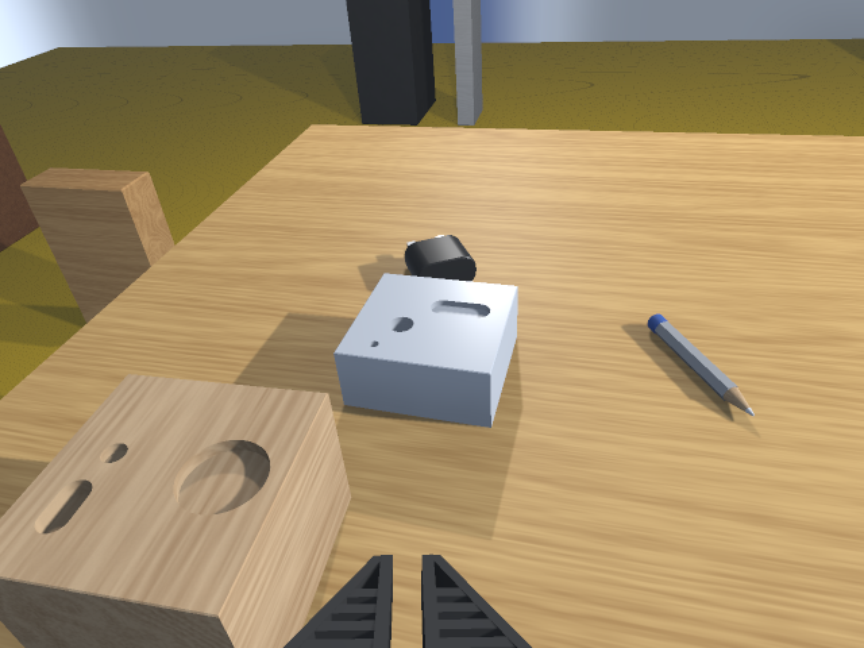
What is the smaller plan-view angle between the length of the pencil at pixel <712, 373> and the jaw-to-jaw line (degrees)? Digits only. 74
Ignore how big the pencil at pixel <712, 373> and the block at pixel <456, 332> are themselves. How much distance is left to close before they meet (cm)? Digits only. 7.8
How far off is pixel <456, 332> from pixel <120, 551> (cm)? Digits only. 18.5
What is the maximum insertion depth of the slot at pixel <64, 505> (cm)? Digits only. 0.7
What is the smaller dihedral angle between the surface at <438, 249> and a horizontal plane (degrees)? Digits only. 0
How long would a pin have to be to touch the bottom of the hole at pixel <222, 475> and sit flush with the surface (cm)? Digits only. 0.6
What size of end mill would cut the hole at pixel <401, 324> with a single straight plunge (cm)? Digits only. 1.4
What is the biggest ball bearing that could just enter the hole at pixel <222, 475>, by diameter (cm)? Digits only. 3.4
